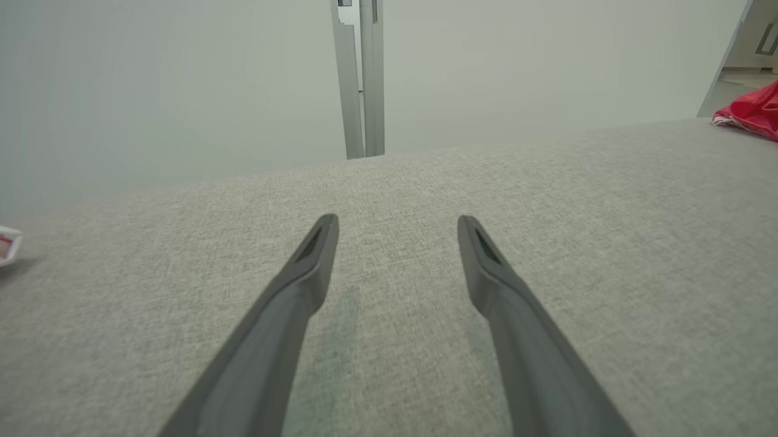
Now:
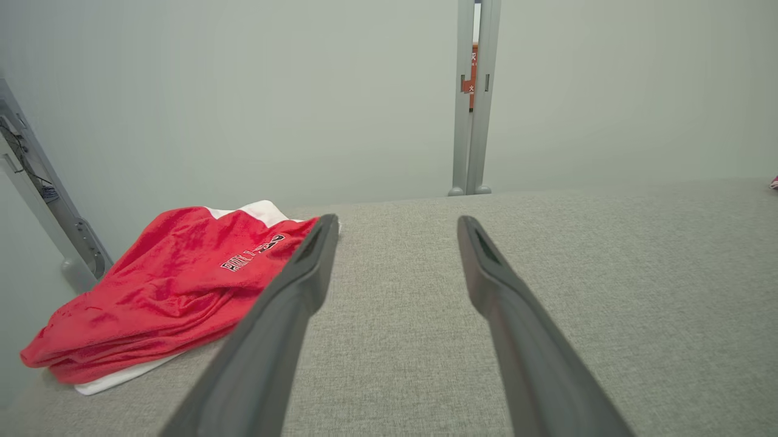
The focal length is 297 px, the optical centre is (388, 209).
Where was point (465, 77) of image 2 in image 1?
[344, 3]
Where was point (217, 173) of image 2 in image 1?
out of view
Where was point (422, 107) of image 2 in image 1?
[286, 41]
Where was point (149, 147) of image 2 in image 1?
out of view
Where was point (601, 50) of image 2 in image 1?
out of view
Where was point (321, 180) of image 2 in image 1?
[147, 159]
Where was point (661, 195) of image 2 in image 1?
[610, 136]
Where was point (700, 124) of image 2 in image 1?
[610, 69]
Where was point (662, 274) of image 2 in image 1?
[694, 264]
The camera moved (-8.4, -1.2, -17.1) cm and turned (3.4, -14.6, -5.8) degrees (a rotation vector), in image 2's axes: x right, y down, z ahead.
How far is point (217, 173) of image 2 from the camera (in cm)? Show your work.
Same point in image 1: out of view, so can't triangulate
Estimated depth ≈ 70.1 cm
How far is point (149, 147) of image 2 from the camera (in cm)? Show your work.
Same point in image 1: out of view, so can't triangulate
Estimated depth ≈ 66.3 cm
